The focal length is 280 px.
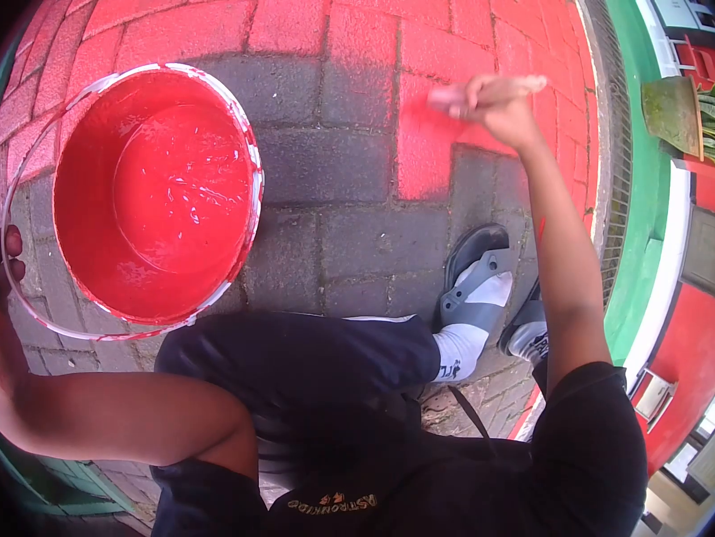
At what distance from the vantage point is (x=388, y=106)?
0.334m

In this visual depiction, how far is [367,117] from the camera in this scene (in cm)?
33.1

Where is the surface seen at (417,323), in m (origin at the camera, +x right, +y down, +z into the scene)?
(0.090, 0.084, 0.407)

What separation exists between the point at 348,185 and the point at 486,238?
245mm

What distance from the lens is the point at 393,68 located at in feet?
1.043

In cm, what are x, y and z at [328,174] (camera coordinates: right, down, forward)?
(-3.8, -12.1, 34.1)

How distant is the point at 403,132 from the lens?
0.355 meters

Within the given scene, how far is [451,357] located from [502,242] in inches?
8.39

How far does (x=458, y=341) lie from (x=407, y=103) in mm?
363

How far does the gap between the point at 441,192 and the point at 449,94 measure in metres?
0.160

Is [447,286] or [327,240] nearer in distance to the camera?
[327,240]

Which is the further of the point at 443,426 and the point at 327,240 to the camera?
the point at 443,426

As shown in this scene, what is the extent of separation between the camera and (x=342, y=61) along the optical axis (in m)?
0.294

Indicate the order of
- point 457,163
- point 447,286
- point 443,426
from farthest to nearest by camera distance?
1. point 443,426
2. point 447,286
3. point 457,163

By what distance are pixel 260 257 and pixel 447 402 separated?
0.576 metres

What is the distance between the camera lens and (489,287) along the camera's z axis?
0.412 metres

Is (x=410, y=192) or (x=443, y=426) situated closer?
(x=410, y=192)

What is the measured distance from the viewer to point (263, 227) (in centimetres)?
33.9

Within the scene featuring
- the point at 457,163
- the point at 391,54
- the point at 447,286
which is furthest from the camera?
the point at 447,286

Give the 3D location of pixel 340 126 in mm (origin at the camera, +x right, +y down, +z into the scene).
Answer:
(-24, -187, 328)

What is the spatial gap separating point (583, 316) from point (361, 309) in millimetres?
322

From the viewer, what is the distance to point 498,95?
0.233 meters

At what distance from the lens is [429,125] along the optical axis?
359 millimetres
